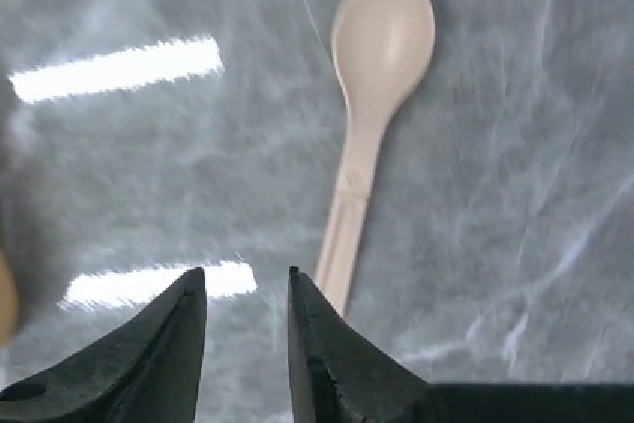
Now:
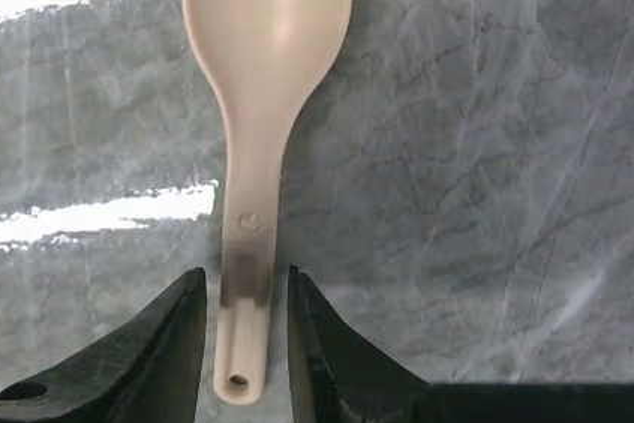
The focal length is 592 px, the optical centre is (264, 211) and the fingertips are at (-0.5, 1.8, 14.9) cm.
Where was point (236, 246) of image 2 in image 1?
[343, 197]
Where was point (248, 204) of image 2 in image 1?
[354, 168]
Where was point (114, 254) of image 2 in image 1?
[252, 205]
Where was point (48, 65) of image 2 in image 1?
[234, 73]
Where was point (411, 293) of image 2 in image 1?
[455, 245]
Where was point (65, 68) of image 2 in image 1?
[244, 76]
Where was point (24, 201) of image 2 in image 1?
[196, 164]
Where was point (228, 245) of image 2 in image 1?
[338, 196]
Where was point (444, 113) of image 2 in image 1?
[483, 120]
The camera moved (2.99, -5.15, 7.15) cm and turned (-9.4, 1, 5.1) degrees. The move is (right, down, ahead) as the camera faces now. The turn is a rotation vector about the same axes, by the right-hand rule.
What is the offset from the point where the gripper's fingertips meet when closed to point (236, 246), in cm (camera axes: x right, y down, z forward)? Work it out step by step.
In image 1: (343, 197)
Lens distortion: small
Without the rotation = (343, 197) rotated by (9.4, -1, -5.1) degrees = (328, 92)
Parallax in y = 92 - 246 = -154 px
Pixels from centre = 92 - 211 = -119 px
Depth = (focal length × move down - pixels from centre × move ahead) / parallax = (592 × (-5.15) - (-119) × 7.15) / (-154) = (-3048.8 - (-850.85)) / (-154) = -2197.95 / (-154) = 14.3 cm
Right of the camera = (x - centre x) × depth / focal length = (236 - 264) × 14.3 / 592 = -0.7 cm
Down from the camera = (y - centre y) × depth / focal length = (246 - 211) × 14.3 / 592 = 0.8 cm
From the fingertips = (right, down, depth) - fingertips = (-0.7, 0.8, 14.3) - (-0.5, 1.8, 14.9) = (-0.2, -1.0, -0.6) cm
Would closing now pinch that exact spot? maybe
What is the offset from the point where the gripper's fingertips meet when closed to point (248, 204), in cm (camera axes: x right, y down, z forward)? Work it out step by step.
In image 1: (354, 168)
Lens distortion: small
Without the rotation = (354, 168) rotated by (9.4, -1, -5.1) degrees = (337, 61)
Parallax in y = 61 - 204 = -143 px
Pixels from centre = 61 - 211 = -150 px
Depth = (focal length × move down - pixels from centre × move ahead) / parallax = (592 × (-5.15) - (-150) × 7.15) / (-143) = (-3048.8 - (-1072.5)) / (-143) = -1976.3 / (-143) = 13.8 cm
Right of the camera = (x - centre x) × depth / focal length = (248 - 264) × 13.8 / 592 = -0.4 cm
Down from the camera = (y - centre y) × depth / focal length = (204 - 211) × 13.8 / 592 = -0.2 cm
From the fingertips = (right, down, depth) - fingertips = (-0.4, -0.2, 13.8) - (-0.5, 1.8, 14.9) = (0.1, -2.0, -1.1) cm
Would closing now pinch that exact spot? no
